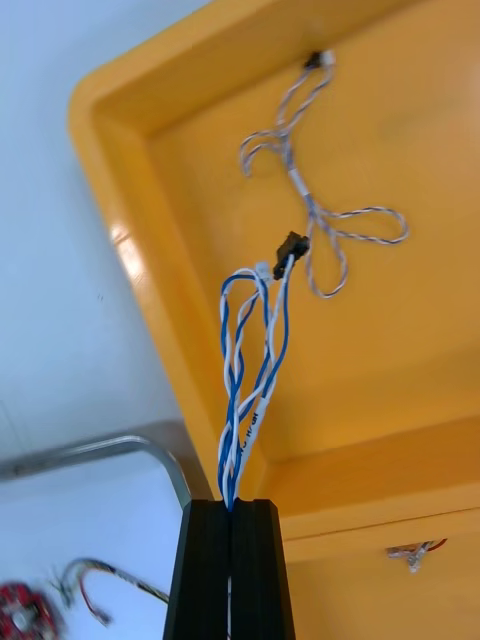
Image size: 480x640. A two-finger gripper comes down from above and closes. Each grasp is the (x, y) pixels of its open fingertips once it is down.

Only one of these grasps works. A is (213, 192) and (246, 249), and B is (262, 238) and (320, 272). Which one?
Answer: B

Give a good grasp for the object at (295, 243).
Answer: [[261, 238], [318, 275]]

